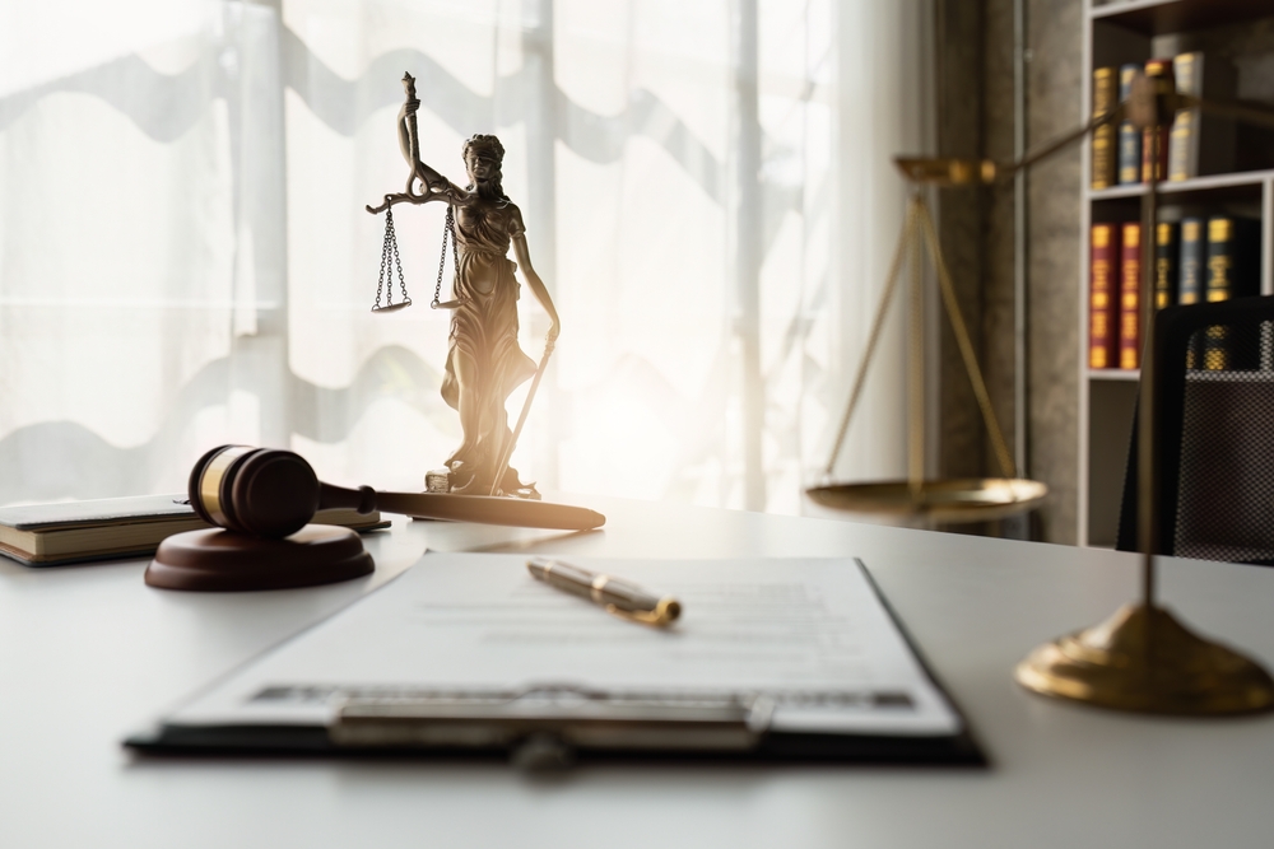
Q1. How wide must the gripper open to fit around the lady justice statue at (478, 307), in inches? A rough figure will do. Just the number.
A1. 4

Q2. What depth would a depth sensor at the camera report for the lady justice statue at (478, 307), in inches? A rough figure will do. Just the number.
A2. 42

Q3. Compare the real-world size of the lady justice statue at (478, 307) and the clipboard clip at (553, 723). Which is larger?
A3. lady justice statue

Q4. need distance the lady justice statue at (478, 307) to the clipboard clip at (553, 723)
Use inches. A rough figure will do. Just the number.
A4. 23

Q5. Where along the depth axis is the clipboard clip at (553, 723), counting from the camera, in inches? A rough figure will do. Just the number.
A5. 21

